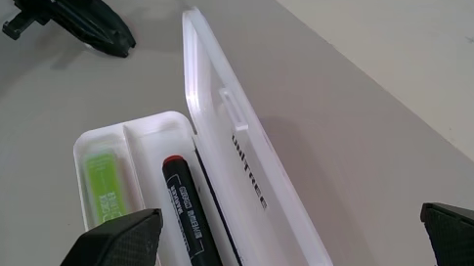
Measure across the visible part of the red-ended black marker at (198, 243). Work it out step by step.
Physical size ≈ 1.7 cm
Opposite edges: (187, 248), (213, 239)
Size in the image = √((213 − 187)² + (248 − 239)²) = 28 px
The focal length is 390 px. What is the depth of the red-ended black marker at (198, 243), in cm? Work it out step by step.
Depth = focal length × physical size ÷ size in the image = 390 × 1.7 ÷ 28 = 23.7 cm
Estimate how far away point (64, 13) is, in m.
0.34
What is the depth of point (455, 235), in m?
0.09
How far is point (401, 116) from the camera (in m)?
0.34
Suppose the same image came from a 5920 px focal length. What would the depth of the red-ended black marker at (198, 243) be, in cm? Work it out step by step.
Depth = focal length × physical size ÷ size in the image = 5920 × 1.7 ÷ 28 = 359.4 cm
